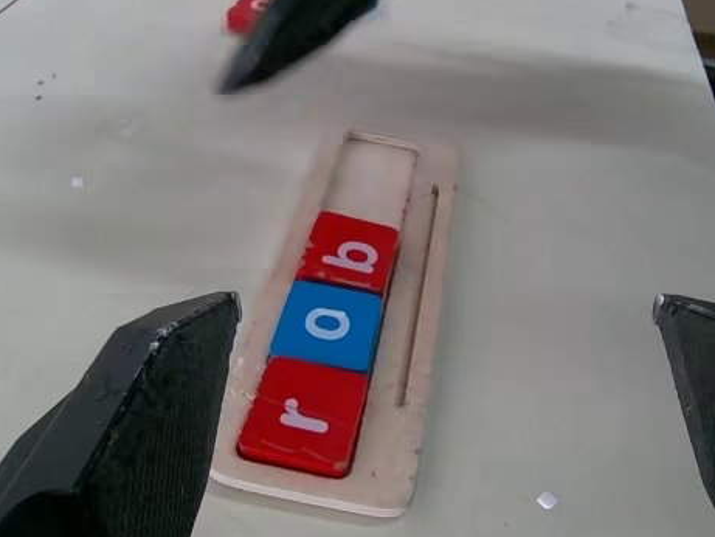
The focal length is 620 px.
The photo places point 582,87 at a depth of 0.323 meters.
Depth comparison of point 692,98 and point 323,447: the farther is point 692,98.
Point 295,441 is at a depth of 0.171 meters.
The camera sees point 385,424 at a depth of 0.181 meters.
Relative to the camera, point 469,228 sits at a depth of 0.247 meters.
